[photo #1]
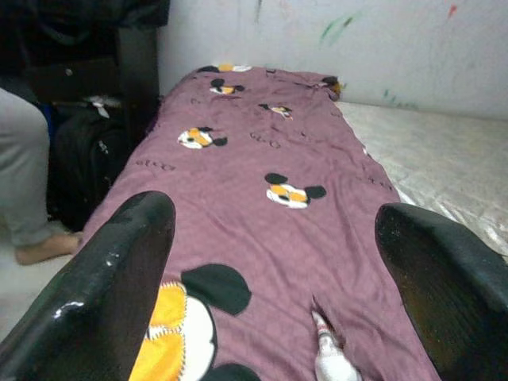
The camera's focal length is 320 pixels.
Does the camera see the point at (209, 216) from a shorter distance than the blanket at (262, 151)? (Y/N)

Y

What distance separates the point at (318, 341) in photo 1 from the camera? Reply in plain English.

Estimated at 38.0 centimeters.

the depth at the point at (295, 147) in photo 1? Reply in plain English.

It's 88.5 centimeters away.

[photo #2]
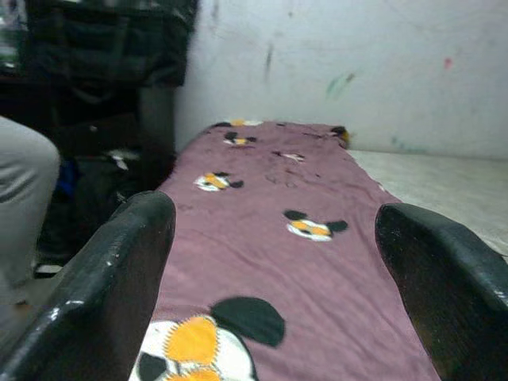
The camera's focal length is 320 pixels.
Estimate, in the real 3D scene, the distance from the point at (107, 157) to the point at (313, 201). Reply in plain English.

The distance is about 70.4 centimeters.

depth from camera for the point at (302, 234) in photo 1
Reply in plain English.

I'd estimate 58.8 centimeters.

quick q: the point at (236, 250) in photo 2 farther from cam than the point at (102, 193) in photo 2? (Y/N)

N

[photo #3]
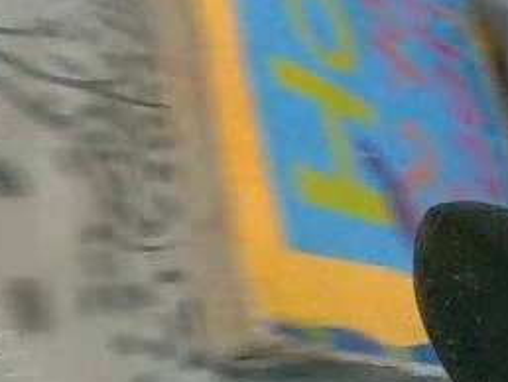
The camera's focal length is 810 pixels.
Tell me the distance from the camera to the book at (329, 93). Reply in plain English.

That's 19.8 centimeters.

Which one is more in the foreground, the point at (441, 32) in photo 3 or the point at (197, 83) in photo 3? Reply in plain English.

Looks like the point at (197, 83) in photo 3.

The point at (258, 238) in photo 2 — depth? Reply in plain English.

Maybe 62.6 centimeters.

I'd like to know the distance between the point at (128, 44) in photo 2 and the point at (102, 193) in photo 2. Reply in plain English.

My estimate is 44.0 centimeters.

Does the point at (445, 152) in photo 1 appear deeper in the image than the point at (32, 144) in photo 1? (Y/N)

Y

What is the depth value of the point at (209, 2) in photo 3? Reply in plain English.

Close to 17.0 centimeters.

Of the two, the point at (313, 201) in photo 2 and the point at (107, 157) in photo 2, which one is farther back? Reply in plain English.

Looks like the point at (107, 157) in photo 2.

